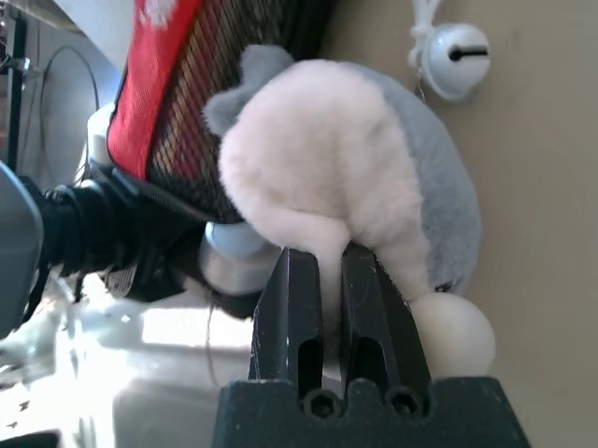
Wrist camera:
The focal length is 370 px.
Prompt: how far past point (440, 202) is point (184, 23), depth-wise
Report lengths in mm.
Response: around 40mm

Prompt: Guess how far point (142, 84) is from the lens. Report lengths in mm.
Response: around 161mm

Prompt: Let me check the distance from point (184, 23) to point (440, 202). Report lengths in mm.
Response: around 119mm

